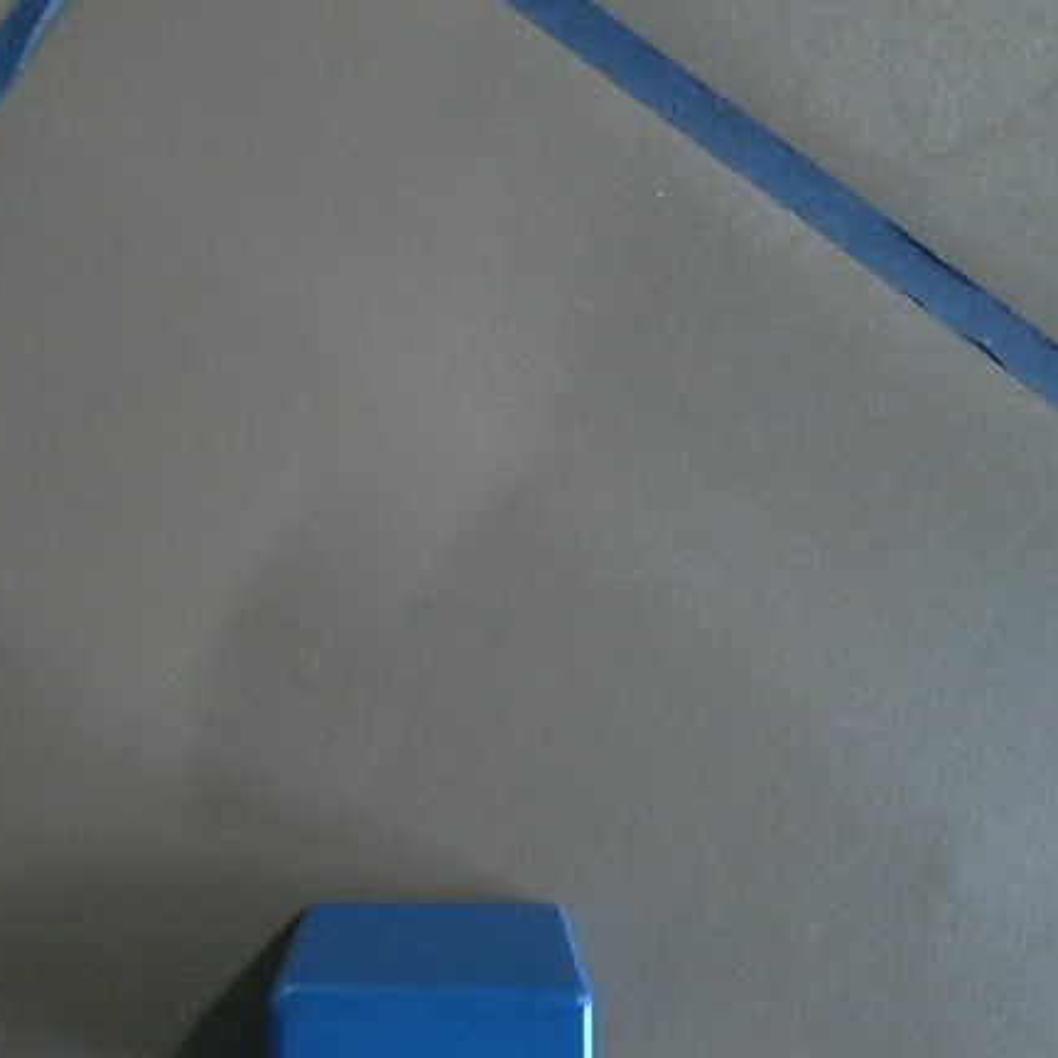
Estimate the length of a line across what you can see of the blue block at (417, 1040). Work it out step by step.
Real size ≈ 5.0 cm
Edges: (273, 1040), (590, 1040)
Size in the image = 590 - 273 = 317 px
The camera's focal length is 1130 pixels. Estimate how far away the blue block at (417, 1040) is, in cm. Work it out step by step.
Depth = focal length × real size / size in the image = 1130 × 5.0 / 317 = 17.8 cm
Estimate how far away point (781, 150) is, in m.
0.222
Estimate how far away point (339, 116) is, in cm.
22.6
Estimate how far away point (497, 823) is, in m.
0.225
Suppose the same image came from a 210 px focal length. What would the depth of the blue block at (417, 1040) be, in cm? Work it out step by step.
Depth = focal length × real size / size in the image = 210 × 5.0 / 317 = 3.3 cm
